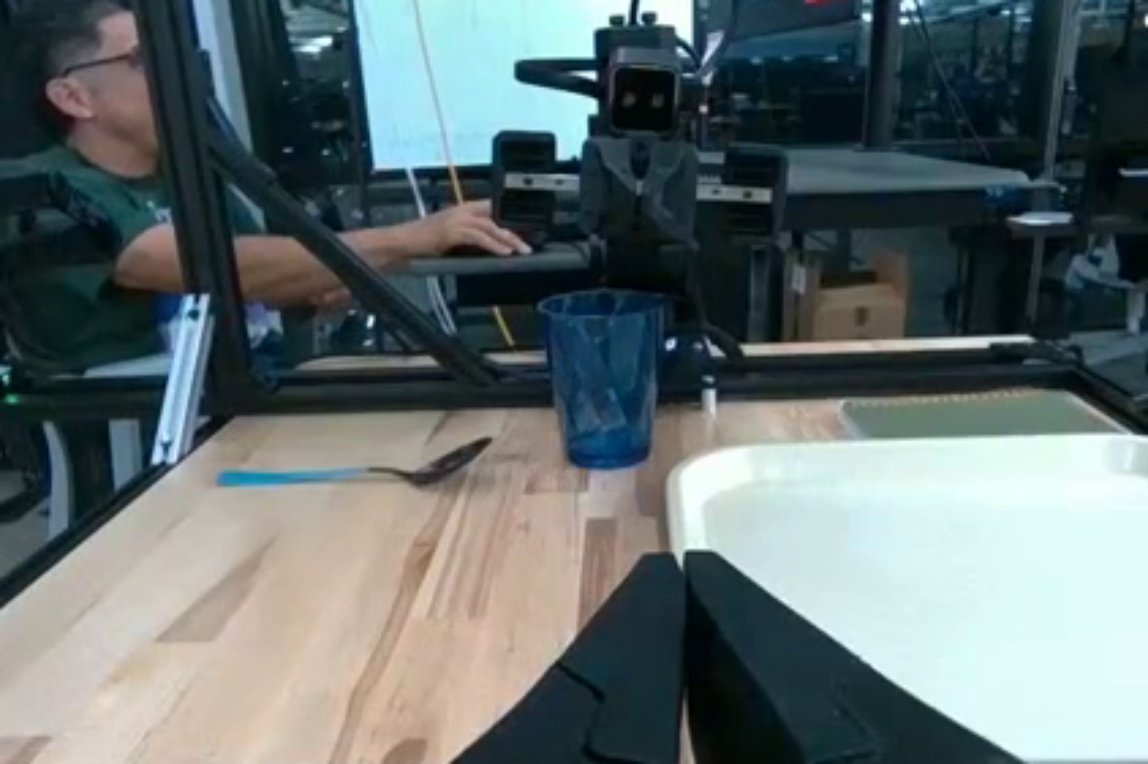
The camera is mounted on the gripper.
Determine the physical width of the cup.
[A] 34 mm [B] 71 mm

[B] 71 mm

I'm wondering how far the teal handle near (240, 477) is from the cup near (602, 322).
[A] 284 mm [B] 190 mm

[A] 284 mm

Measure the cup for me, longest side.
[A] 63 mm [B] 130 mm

[B] 130 mm

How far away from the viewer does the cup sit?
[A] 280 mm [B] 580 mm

[B] 580 mm

